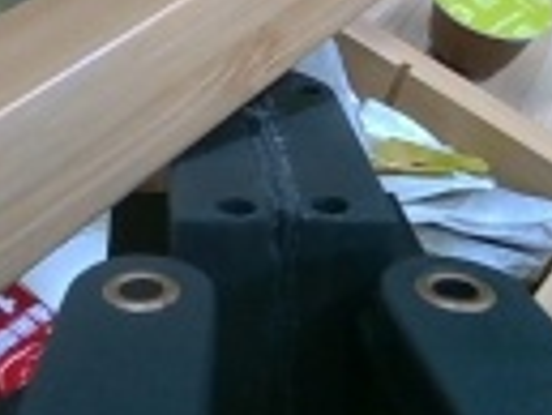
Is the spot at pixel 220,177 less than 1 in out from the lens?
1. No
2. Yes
1
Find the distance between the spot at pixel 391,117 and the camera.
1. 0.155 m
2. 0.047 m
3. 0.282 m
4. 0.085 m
3
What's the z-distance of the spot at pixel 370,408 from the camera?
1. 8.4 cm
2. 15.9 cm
1
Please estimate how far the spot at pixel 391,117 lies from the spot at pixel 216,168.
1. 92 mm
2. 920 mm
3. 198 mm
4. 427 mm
3
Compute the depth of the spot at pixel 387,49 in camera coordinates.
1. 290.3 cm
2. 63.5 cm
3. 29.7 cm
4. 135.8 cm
3
